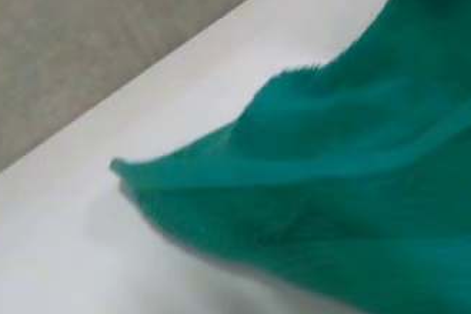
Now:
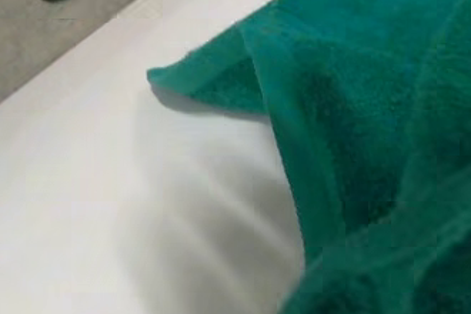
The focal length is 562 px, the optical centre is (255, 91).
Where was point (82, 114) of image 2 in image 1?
[55, 215]
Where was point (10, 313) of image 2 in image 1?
out of view
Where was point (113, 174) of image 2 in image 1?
[79, 294]
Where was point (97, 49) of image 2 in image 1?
[78, 138]
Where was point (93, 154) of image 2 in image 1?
[61, 266]
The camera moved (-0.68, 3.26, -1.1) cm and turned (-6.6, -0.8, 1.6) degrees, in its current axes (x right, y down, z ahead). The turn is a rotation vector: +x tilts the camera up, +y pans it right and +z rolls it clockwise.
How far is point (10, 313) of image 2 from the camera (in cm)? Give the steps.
Same point in image 1: out of view, so can't triangulate
Depth ~ 29.3 cm
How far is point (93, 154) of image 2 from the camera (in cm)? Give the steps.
Same point in image 1: (61, 266)
Lens distortion: small
With the camera's turn undone = (61, 266) rotated by (6.6, 0.8, -1.6) degrees = (79, 202)
Parallax in y = 202 - 154 = 48 px
Pixels from centre = 202 - 91 = 111 px
Depth = (focal length * move down - pixels from centre * move ahead) / parallax = (562 * 3.26 - 111 * (-1.1)) / 48 = (1832.12 - (-122.1)) / 48 = 1954.22 / 48 = 40.7 cm
